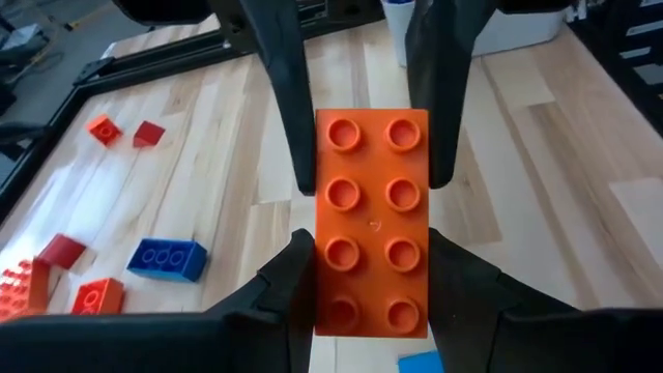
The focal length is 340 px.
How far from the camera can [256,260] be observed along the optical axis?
0.988ft

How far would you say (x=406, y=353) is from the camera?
226mm

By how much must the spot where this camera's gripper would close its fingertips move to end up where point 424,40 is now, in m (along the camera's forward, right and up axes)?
(0.007, 0.021, 0.071)

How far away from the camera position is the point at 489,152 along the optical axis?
0.305 meters

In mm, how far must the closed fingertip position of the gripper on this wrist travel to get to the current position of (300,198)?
224

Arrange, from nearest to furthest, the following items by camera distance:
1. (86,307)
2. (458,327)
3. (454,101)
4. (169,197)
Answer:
(458,327), (454,101), (86,307), (169,197)

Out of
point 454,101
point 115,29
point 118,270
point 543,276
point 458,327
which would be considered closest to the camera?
point 458,327

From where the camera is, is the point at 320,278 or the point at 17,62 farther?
the point at 17,62

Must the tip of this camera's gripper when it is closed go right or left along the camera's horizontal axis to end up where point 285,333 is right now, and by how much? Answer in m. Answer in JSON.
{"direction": "left", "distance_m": 0.019}

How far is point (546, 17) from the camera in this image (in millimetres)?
351

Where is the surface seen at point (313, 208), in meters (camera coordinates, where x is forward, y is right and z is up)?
(0.319, -0.020, -0.018)

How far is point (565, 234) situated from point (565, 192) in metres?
0.039

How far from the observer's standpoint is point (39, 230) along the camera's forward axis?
406 millimetres

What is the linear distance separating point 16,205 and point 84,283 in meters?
0.223

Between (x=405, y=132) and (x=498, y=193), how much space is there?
0.719 ft

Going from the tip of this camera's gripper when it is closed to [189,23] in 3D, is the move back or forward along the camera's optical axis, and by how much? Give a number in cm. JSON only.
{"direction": "forward", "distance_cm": 3.5}

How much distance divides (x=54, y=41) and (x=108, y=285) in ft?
15.637

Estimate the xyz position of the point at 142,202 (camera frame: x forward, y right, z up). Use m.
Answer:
(0.388, -0.223, -0.015)

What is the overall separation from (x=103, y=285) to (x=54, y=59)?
13.989 ft

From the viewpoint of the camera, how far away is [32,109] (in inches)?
109.48

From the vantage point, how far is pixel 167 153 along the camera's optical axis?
1.411ft

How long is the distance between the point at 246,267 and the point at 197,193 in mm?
123

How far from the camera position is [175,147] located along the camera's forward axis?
435mm

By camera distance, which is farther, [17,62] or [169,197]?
[17,62]

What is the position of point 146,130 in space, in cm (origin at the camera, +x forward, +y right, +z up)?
(45.1, -25.4, 8.1)

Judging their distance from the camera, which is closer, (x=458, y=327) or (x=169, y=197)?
(x=458, y=327)

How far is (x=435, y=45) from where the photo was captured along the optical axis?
3.99 inches
